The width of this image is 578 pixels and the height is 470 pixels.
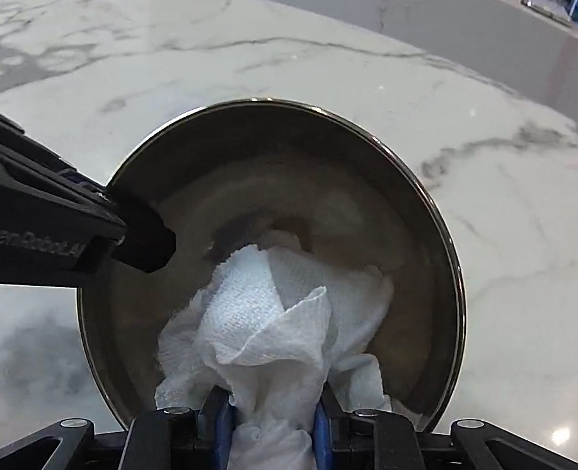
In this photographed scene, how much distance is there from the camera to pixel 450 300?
0.376ft

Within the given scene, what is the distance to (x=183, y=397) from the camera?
12.0cm

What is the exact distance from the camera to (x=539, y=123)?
409mm

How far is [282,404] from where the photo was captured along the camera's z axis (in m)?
0.114

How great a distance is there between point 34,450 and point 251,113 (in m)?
0.090

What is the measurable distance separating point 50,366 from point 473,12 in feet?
4.484

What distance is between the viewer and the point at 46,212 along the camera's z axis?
0.268 feet

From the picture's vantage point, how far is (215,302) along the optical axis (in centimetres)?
12.2

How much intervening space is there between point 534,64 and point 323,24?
0.996m

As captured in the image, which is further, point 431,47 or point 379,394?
point 431,47

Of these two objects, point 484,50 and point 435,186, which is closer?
point 435,186

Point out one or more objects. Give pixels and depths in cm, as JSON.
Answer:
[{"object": "crumpled white paper towel", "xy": [277, 341], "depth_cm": 11.1}]

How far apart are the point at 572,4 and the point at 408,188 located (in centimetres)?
158.3

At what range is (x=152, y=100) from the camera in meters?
0.341

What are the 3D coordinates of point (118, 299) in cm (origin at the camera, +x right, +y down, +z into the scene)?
(-5.3, 1.9, 13.8)

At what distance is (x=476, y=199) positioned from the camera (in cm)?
31.0

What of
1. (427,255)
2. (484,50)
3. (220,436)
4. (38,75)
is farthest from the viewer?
(484,50)

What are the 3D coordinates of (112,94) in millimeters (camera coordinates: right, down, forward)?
(-137, -113, 344)
